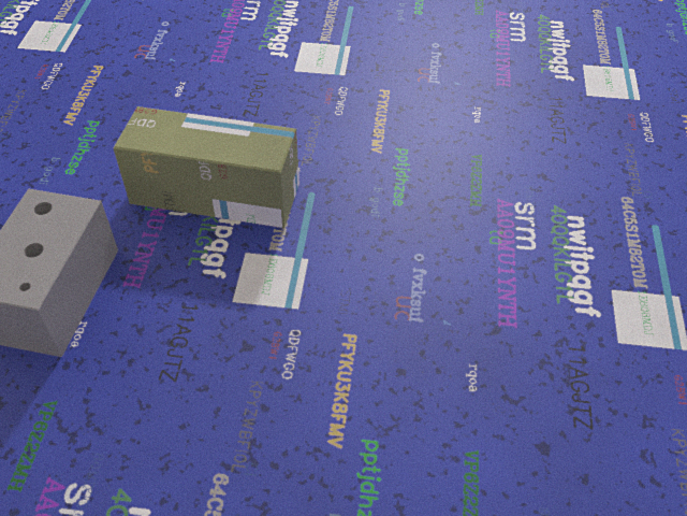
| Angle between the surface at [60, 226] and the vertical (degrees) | 90 degrees |
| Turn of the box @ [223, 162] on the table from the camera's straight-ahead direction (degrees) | 79 degrees |
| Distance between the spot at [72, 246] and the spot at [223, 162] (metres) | 0.075 m |
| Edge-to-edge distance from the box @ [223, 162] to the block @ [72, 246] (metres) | 0.029 m |
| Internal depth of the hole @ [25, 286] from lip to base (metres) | 0.004 m |
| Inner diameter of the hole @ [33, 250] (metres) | 0.008 m |
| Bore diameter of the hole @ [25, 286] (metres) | 0.004 m |
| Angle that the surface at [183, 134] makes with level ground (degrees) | 0 degrees |
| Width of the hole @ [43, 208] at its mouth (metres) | 0.008 m |
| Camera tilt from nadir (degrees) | 40 degrees |
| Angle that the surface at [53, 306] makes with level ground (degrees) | 90 degrees |
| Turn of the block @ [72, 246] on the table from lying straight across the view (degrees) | 78 degrees |
